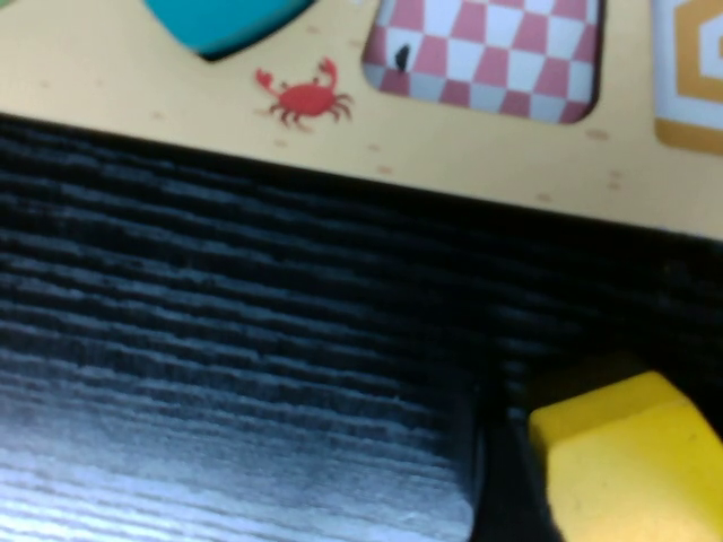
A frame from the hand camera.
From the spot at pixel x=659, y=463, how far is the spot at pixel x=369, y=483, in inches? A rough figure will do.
2

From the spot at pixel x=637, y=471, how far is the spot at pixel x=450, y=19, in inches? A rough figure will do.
3

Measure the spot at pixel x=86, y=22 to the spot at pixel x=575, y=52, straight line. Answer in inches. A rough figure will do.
3

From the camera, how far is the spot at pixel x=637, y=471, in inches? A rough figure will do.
4

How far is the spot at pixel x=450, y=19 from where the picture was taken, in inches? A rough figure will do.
4

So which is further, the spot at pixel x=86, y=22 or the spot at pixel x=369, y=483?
spot at pixel x=369, y=483

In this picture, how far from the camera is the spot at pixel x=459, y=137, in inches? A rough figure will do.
4

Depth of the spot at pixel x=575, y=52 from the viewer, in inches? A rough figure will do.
4

